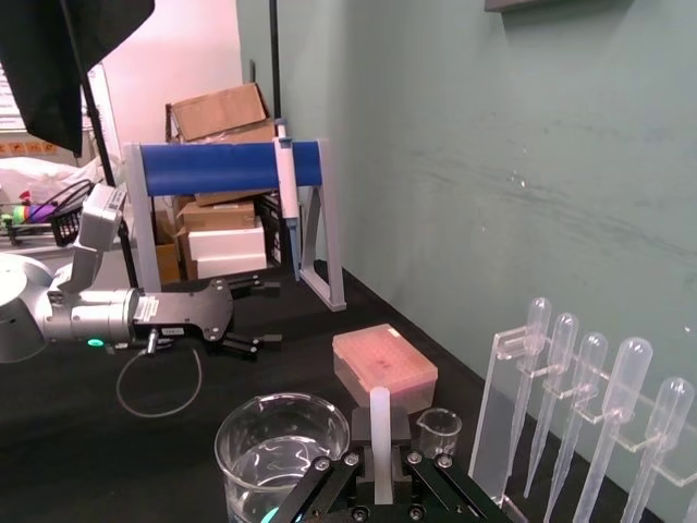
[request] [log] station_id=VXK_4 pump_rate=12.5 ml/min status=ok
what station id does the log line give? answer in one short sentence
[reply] the station id is VXK_4.
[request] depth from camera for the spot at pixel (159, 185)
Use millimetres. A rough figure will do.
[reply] 591 mm
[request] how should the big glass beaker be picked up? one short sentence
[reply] grip it gently and keep it upright so the glass doesn't crack and nothing spills.
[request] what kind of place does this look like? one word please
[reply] lab
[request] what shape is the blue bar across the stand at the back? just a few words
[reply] a long horizontal cylinder
